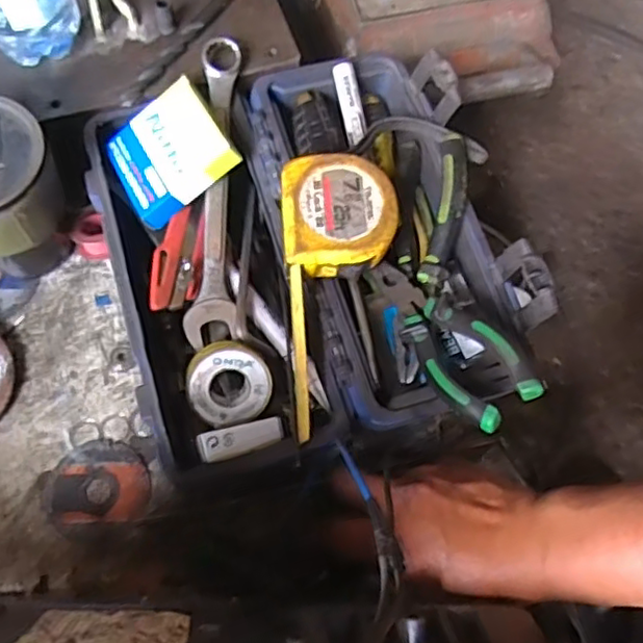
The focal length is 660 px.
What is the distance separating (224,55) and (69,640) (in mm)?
387

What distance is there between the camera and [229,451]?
0.40m

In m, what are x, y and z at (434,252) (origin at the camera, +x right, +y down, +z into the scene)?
(0.076, -0.046, 0.443)

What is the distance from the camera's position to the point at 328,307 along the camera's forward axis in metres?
0.42

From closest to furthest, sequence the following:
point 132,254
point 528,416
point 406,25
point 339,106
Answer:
point 132,254
point 339,106
point 406,25
point 528,416

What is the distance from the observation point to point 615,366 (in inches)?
31.51

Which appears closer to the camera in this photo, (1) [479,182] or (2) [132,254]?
(2) [132,254]

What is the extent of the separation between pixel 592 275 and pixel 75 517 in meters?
0.67

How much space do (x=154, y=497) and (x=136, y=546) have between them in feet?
0.10

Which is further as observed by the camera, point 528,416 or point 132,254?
point 528,416

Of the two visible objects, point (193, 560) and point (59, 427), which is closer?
point (193, 560)

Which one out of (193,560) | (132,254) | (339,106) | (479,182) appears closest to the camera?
(193,560)

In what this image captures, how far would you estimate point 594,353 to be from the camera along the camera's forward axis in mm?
799

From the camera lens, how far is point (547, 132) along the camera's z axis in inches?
36.00

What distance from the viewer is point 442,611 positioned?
1.119ft

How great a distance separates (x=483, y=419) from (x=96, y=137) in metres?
0.32

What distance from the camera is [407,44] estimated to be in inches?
23.57

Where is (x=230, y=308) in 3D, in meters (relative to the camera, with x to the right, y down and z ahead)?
(-0.061, -0.009, 0.439)

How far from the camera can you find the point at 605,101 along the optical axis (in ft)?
3.09

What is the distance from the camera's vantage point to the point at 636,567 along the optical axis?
0.33 m

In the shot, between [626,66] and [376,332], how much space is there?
0.77 metres

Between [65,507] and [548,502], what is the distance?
0.994 feet

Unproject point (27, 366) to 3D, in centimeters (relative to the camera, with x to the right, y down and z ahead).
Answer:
(-20.9, 3.2, 47.0)
